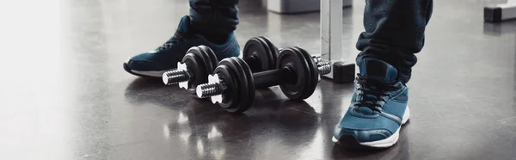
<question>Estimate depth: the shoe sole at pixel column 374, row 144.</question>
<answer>242 cm</answer>
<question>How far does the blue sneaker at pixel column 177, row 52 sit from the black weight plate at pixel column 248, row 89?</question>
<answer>49 cm</answer>
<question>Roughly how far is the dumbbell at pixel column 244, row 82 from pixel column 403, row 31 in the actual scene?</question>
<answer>41 cm</answer>
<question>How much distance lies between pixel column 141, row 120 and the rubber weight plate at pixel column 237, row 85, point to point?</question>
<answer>25 cm</answer>
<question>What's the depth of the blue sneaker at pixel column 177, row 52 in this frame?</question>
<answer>308 cm</answer>
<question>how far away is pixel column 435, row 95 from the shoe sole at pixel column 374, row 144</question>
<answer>49 cm</answer>
